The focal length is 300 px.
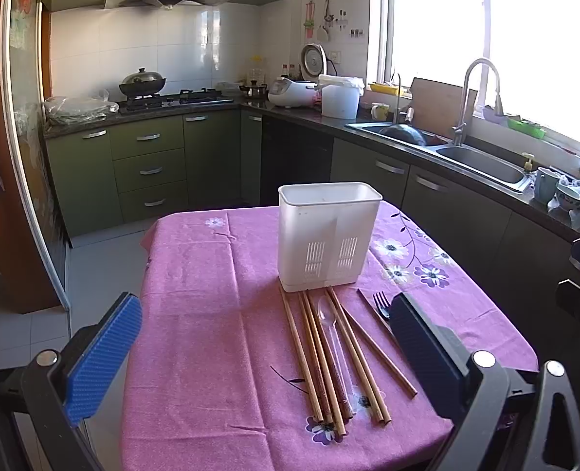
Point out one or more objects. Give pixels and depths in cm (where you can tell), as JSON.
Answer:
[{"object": "black fork", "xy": [380, 305], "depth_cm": 45.2}, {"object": "stove", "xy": [165, 99], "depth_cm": 179.4}, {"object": "purple flowered tablecloth", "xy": [219, 356], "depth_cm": 35.5}, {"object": "sink", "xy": [481, 167]}, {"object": "clear plastic spoon", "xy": [328, 322]}, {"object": "white slotted utensil holder", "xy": [328, 235], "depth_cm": 42.1}]

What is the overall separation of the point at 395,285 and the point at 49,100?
194.8cm

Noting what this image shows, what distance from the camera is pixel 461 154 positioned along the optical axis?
1148mm

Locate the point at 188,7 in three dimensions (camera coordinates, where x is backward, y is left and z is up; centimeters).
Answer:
(-170.7, 75.1, 174.4)

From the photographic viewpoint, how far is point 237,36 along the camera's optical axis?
206.3cm

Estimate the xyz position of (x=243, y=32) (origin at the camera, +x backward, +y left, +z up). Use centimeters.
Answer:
(-207.3, 36.1, 169.3)

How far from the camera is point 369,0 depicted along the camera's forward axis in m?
1.36

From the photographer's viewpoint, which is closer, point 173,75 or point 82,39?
point 82,39

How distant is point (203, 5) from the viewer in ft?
5.79

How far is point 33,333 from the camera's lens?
99.0 centimetres

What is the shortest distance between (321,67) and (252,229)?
4.697ft

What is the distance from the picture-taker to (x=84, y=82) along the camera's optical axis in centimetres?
153.8

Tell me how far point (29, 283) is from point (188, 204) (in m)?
1.20

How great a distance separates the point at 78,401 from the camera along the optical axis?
2.41 inches

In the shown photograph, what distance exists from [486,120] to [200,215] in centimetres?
133.5

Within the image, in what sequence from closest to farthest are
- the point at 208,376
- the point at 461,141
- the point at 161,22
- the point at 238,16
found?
the point at 208,376 → the point at 461,141 → the point at 161,22 → the point at 238,16

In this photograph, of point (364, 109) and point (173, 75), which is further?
point (173, 75)

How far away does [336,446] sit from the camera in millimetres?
260
